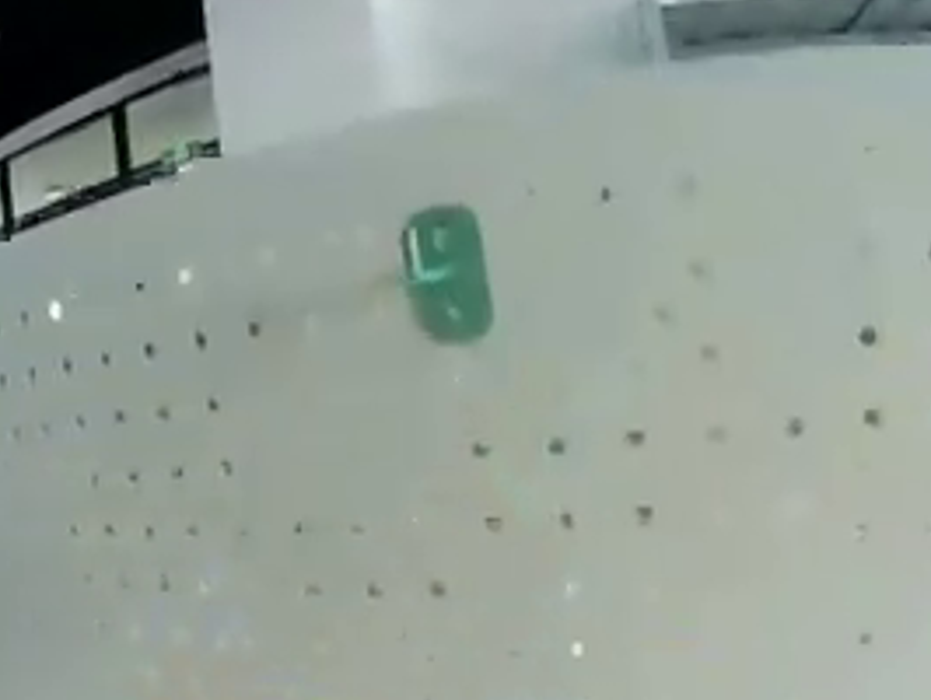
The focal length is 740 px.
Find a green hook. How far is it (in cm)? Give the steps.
Location: (446, 271)
Endpoints: (435, 209), (457, 340)
Apparent size = sqrt((457 - 435)^2 + (340 - 209)^2) = 133 px
Actual size ≈ 4.3 cm
Distance = focal length * actual size / apparent size = 740 * 4.3 / 133 = 23.9 cm
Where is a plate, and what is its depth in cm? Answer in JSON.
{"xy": [859, 516], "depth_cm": 21.3}
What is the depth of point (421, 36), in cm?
260.5
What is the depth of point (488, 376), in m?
0.238
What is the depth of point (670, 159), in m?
0.205
